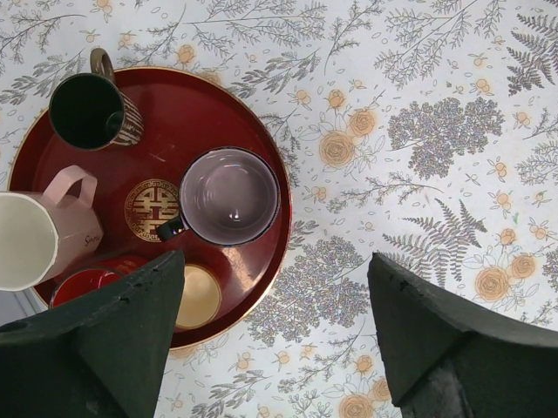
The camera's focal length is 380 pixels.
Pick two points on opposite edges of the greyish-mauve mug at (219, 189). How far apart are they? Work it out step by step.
Real span ≈ 8.6 cm
Edges: (215, 244), (223, 147)
Span in the image = √((223 − 215)² + (244 − 147)²) = 97 px
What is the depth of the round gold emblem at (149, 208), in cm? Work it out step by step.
Real span ≈ 6.9 cm
Edges: (133, 232), (168, 182)
Span in the image = √((168 − 133)² + (232 − 182)²) = 61 px
Depth = focal length × real span / span in the image = 380 × 6.9 / 61 = 43.0 cm
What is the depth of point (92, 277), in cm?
33.9
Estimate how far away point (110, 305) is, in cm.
8.9
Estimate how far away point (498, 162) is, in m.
0.423
